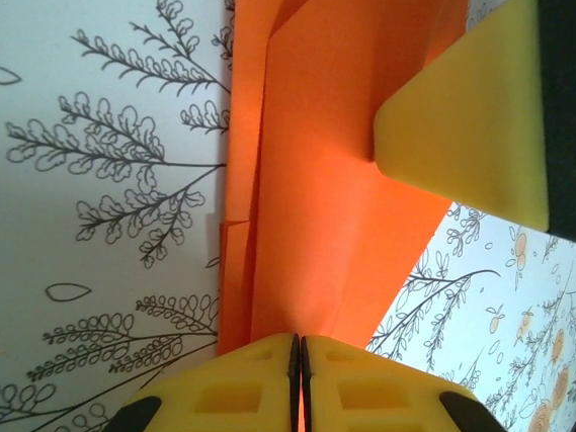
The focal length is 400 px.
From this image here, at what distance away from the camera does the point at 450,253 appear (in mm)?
153

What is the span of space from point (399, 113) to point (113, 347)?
0.075 m

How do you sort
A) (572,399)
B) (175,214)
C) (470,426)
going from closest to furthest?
(470,426), (175,214), (572,399)

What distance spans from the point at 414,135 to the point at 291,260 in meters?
0.041

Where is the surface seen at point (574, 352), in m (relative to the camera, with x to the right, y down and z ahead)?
(0.205, 0.098, 0.279)

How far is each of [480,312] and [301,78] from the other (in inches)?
5.50

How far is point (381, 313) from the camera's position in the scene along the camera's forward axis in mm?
128

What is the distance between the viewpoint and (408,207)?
12.2 cm

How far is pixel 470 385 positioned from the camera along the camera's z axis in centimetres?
17.8

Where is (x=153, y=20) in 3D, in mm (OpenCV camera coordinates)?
(-25, -37, 73)

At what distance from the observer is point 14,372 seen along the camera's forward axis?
0.220ft

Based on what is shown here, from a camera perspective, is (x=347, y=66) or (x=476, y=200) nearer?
(x=476, y=200)

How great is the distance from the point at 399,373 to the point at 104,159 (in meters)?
0.066

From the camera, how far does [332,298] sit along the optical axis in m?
0.108

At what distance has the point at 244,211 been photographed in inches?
3.53

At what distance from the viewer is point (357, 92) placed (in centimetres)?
9.8

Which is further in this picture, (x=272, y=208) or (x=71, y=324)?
(x=272, y=208)

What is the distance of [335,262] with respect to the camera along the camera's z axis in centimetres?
10.5

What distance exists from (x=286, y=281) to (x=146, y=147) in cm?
4.5

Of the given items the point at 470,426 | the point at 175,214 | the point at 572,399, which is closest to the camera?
the point at 470,426

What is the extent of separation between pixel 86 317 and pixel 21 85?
41mm

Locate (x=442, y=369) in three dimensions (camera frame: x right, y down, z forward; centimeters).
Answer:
(6.3, 6.2, 16.0)

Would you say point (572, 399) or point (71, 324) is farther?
point (572, 399)
